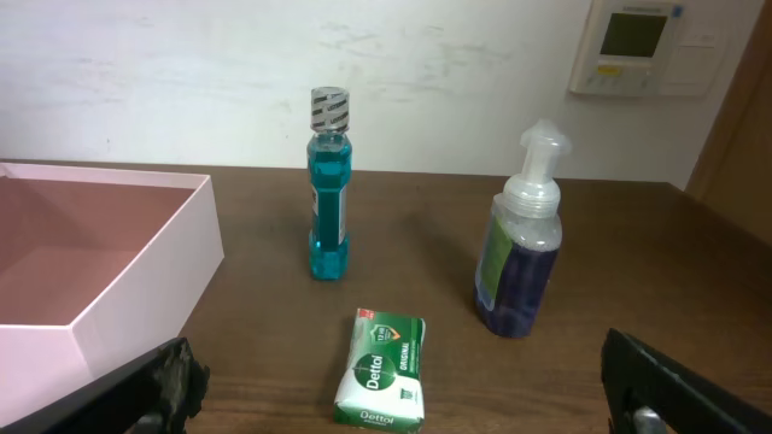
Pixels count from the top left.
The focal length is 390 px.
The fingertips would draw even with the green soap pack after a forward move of 102mm.
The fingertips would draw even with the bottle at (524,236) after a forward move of 190mm.
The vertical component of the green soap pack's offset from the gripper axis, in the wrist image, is 133mm down.
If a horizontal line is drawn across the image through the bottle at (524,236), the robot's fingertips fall below it.
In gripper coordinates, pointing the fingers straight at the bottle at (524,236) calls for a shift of 105mm right and 66mm down.
